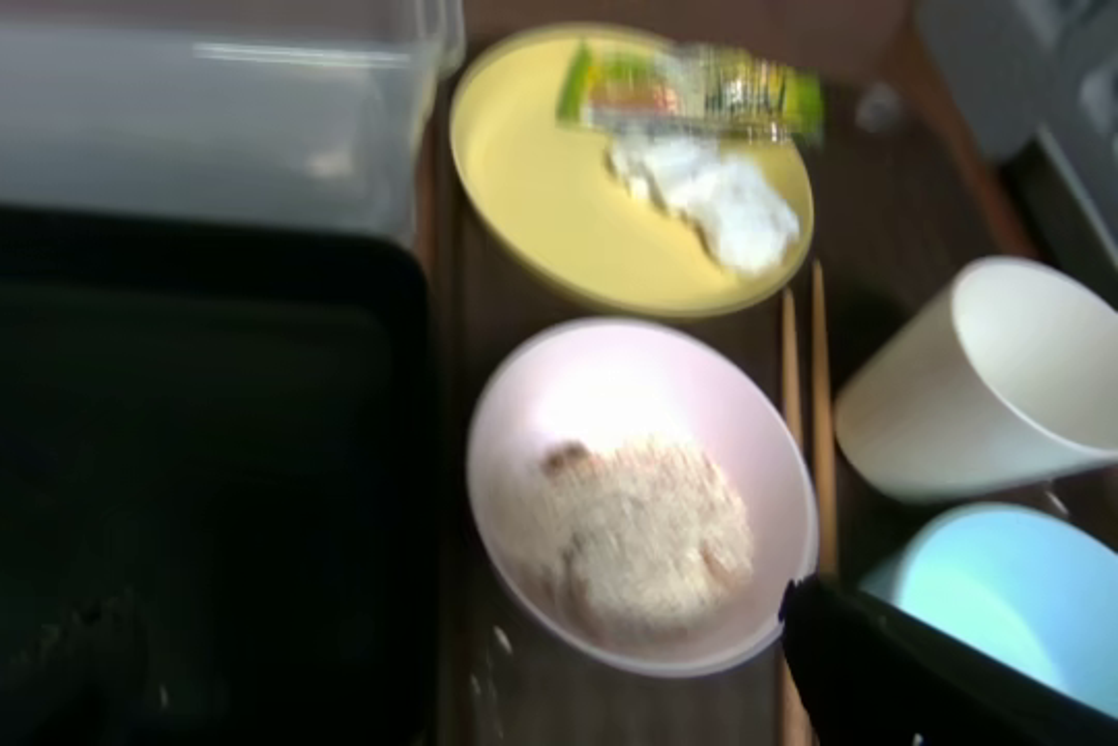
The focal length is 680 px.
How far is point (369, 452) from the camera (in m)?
0.26
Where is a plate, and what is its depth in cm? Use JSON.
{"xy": [613, 251], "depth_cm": 32.1}
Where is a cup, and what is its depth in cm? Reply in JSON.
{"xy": [978, 407], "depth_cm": 22.0}
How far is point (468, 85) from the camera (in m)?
0.33
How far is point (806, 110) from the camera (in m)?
0.35
